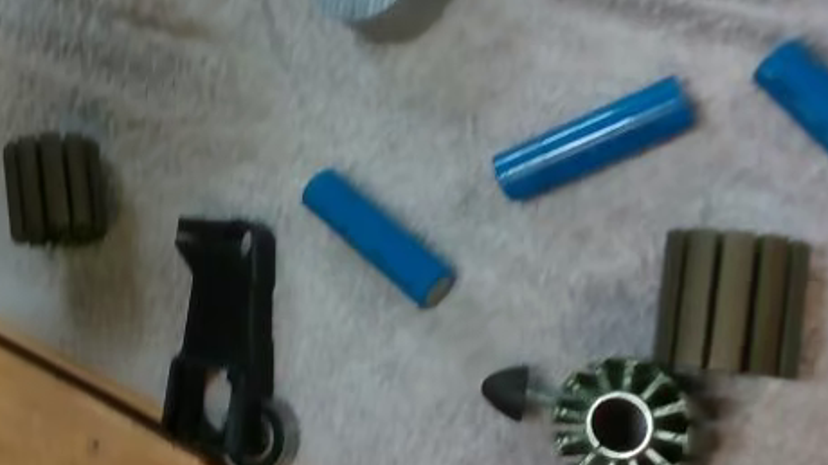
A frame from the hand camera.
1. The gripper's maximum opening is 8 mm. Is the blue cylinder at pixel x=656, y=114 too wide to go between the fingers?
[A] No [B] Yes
[B]
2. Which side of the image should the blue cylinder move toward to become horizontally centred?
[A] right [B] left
[B]
